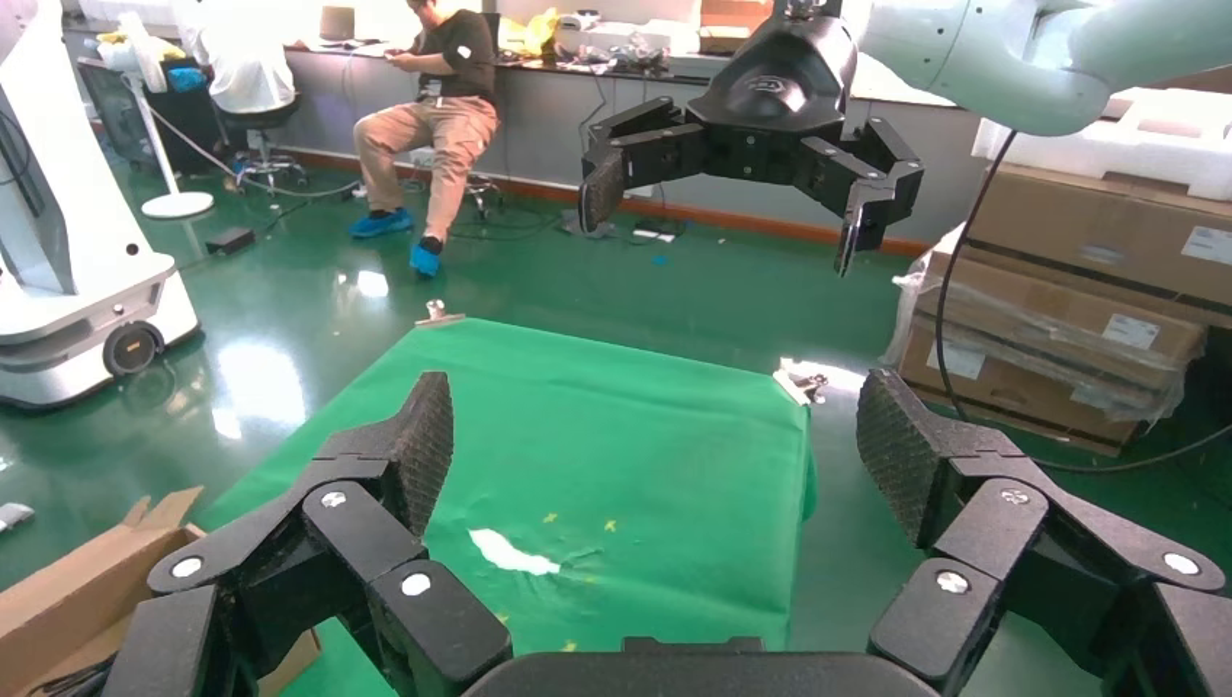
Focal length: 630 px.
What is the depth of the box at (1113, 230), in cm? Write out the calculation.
Physical span ≈ 29.2 cm
Edge pixels: (1096, 293), (1128, 181)
Span in pixels = √((1128 − 1096)² + (293 − 181)²) = 116 px
Distance from the camera = focal length × physical span / span in pixels = 630 × 29.2 / 116 = 158.6 cm
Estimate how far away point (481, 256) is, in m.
2.997
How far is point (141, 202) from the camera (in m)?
3.371
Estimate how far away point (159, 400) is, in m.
2.053
